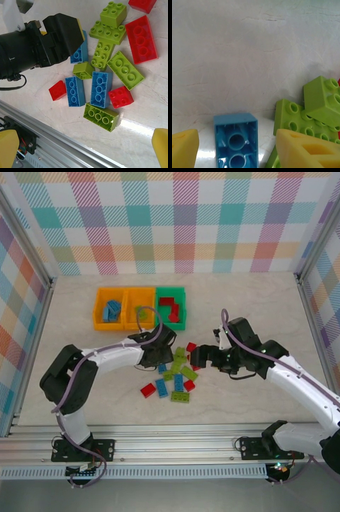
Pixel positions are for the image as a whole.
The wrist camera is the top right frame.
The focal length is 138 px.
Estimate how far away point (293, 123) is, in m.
0.11
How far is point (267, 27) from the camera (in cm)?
12.1
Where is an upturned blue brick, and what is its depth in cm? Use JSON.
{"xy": [235, 126], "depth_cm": 10.1}
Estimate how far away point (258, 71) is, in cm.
12.2
